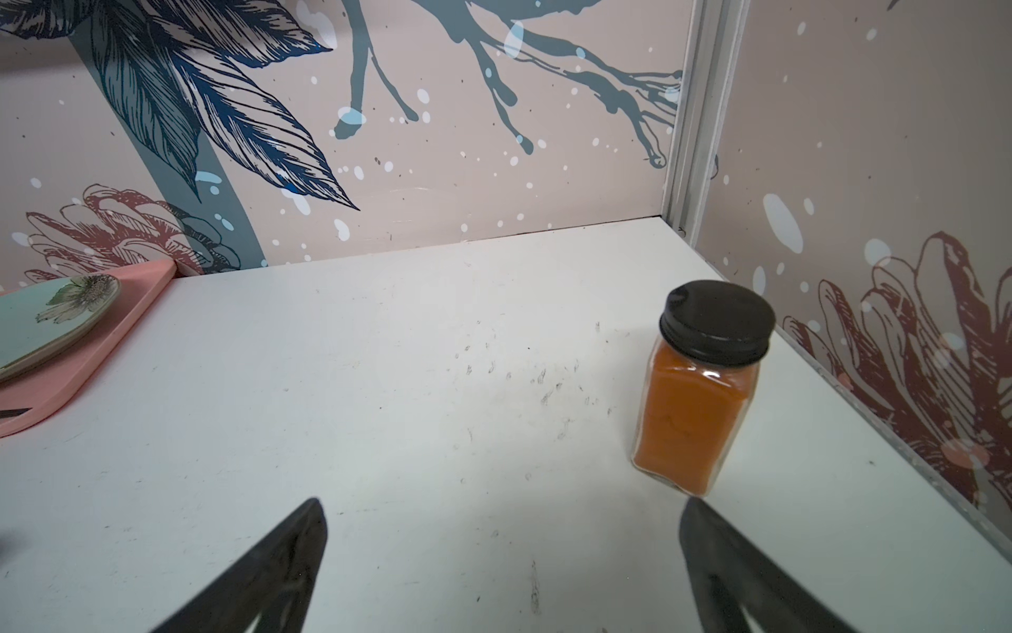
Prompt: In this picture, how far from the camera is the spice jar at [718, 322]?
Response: 15.0 centimeters

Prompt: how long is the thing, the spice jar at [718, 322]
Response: 10.8 centimeters

